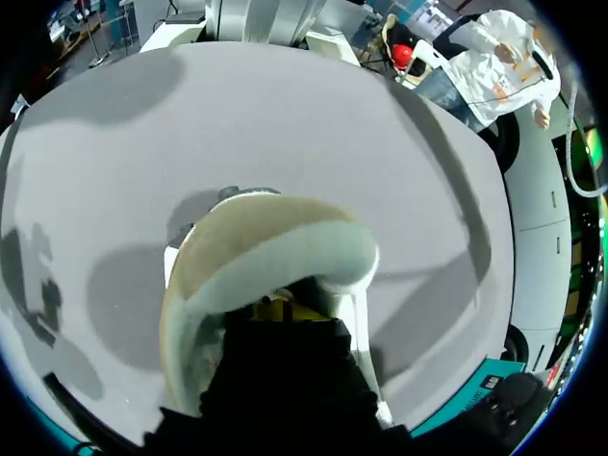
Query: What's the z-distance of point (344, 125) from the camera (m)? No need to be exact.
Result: 0.20 m
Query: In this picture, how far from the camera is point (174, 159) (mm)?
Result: 135 mm
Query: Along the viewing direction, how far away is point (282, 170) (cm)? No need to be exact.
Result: 16 cm
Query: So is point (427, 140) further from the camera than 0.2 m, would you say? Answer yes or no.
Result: Yes
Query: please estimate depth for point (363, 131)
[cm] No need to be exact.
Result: 21 cm
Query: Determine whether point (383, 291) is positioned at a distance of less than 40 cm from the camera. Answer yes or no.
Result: Yes
